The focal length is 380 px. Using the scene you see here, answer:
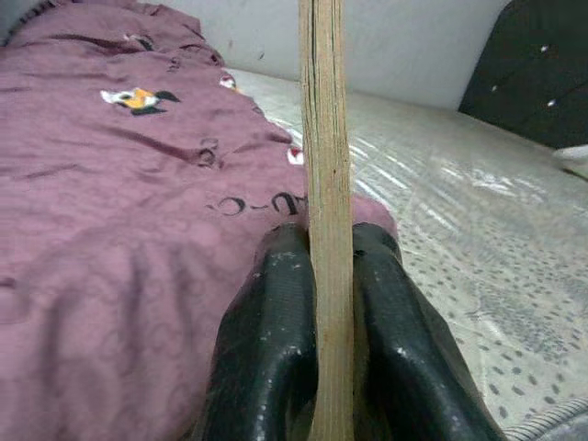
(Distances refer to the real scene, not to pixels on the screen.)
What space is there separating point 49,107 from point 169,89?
0.253m

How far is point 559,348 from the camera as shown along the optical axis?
1.023 ft

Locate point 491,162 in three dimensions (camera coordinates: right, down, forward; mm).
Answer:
(490, -143, 938)

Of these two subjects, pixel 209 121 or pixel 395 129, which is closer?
pixel 209 121

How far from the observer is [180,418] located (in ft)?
0.477

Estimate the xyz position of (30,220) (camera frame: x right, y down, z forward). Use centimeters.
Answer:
(-19.1, 0.1, 26.6)

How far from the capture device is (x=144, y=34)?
3.316 feet

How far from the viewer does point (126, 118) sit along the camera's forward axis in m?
0.537

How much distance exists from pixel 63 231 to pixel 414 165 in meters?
0.632

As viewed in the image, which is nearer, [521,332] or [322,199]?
[322,199]

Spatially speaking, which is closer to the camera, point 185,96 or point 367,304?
point 367,304

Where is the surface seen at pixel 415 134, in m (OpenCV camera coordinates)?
(0.326, -0.233, 1.027)

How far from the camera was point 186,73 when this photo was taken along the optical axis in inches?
33.95

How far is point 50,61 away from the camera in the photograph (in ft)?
2.226

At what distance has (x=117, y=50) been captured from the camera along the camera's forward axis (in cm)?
86.1

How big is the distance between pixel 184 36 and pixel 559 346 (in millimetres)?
1149

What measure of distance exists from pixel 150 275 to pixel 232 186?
0.164 meters

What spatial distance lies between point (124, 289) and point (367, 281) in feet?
0.405

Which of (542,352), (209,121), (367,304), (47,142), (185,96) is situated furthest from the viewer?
(185,96)

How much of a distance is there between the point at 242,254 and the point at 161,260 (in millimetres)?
48

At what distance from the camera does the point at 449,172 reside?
76.3 centimetres

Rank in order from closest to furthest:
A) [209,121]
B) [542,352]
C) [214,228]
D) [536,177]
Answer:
1. [214,228]
2. [542,352]
3. [209,121]
4. [536,177]

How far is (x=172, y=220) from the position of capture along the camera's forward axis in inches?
9.05
